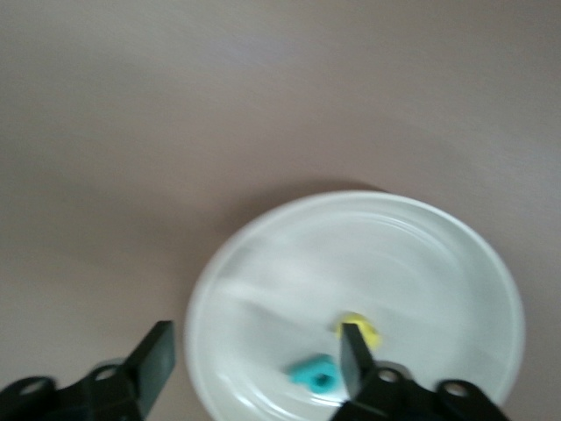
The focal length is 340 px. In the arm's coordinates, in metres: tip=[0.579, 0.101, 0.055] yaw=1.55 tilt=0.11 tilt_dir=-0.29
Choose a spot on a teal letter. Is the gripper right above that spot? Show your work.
Teal letter: pixel (315, 374)
Spot straight below the gripper: (267, 288)
Error right in the image ≈ 0.031 m
Error up in the image ≈ -0.062 m
Image right, in the arm's axes = (cos(yaw), sin(yaw)) = (cos(1.55), sin(1.55)) = (0.021, 1.000)
Image up, in the arm's axes = (-sin(yaw), cos(yaw)) = (-1.000, 0.021)
Move = error right · image right + error up · image up = 0.031 · (0.021, 1.000) + (-0.062) · (-1.000, 0.021) = (0.063, 0.030) m
Target = tip + move = (0.579, 0.101) + (0.063, 0.030) = (0.642, 0.131) m
Distance to move = √(0.063² + 0.030²) = 0.070 m
Lined up (within 0.02 m)? 0.070 ≥ 0.02, so no
